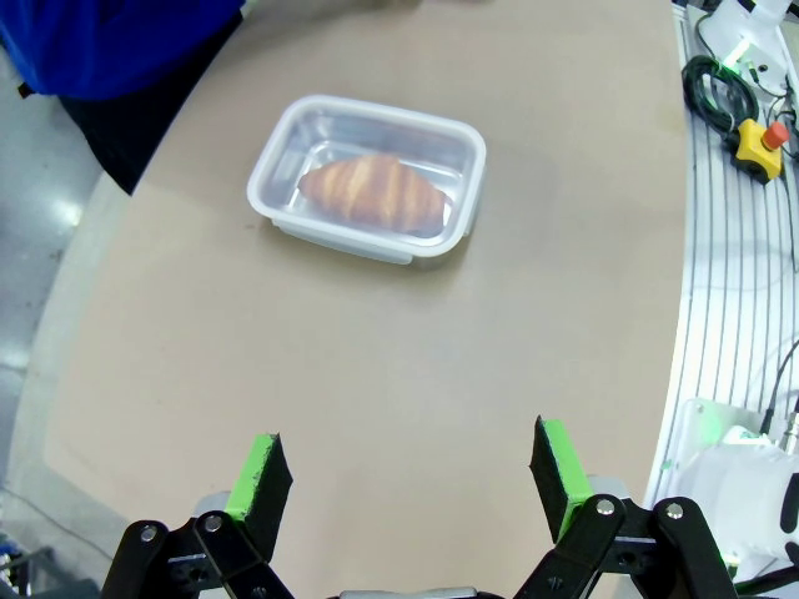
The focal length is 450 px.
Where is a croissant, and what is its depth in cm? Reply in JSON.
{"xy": [367, 190], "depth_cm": 39.1}
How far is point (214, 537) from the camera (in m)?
0.087
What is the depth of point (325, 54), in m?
0.490
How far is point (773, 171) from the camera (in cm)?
52.6
